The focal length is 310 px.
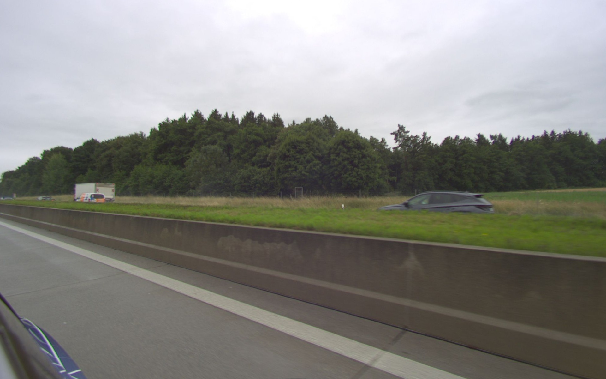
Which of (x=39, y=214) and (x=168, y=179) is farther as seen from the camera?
(x=168, y=179)

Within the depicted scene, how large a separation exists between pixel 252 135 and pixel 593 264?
65392 mm

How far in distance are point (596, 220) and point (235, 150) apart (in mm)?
67927

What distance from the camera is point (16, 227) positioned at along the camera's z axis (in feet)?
51.8

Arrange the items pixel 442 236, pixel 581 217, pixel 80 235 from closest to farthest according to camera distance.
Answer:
1. pixel 442 236
2. pixel 581 217
3. pixel 80 235

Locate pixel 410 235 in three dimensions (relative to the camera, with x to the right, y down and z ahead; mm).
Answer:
(1318, 542, 3701)

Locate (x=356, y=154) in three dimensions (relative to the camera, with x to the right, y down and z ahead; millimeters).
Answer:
(7523, -4219, 40674)

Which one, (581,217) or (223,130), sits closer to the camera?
(581,217)

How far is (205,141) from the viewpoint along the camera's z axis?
251 feet

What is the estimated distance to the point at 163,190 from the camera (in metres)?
74.5

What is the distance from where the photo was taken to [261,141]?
6510 centimetres

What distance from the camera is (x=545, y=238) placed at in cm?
338

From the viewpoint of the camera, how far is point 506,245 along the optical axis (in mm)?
3142

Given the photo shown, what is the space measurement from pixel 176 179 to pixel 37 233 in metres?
60.6

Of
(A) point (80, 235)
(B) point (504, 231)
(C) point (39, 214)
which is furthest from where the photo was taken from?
(C) point (39, 214)

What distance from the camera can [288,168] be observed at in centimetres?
4541

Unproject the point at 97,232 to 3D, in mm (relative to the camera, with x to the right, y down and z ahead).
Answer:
(-6001, 1295, 9408)

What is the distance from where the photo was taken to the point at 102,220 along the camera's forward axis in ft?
30.7

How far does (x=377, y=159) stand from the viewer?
139ft

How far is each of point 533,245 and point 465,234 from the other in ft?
2.17

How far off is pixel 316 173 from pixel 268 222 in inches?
1421

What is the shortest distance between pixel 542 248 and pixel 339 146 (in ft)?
129
